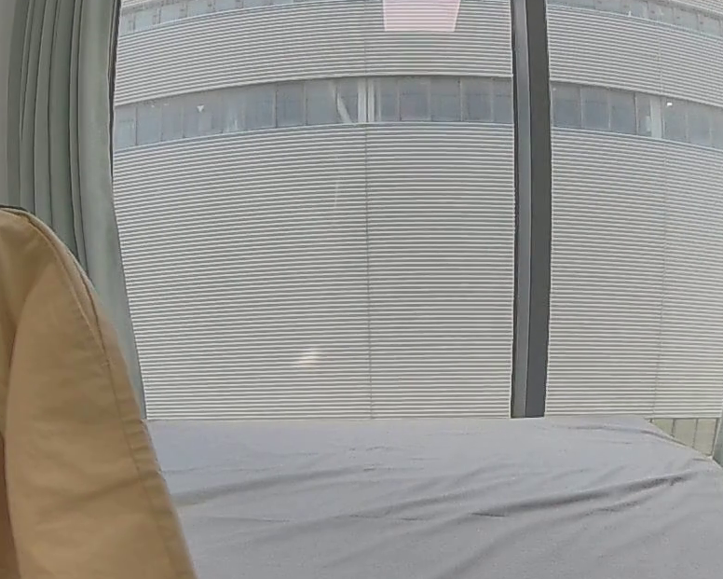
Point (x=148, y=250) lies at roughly 161.1 cm from the camera.
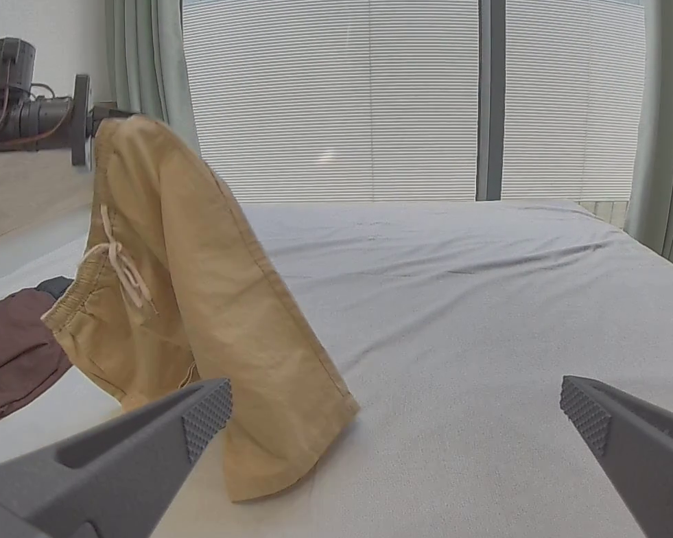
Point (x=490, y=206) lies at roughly 129.8 cm from the camera.
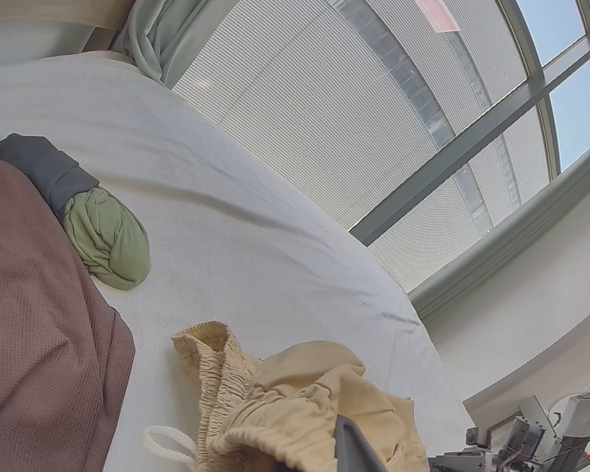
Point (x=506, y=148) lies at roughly 129.0 cm from the camera.
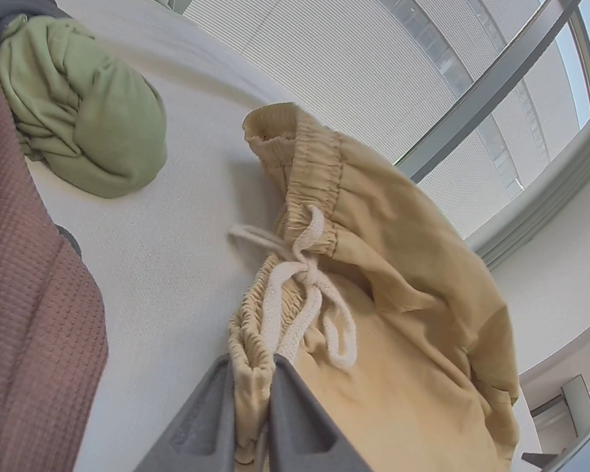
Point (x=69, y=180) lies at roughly 9.0 cm from the camera.
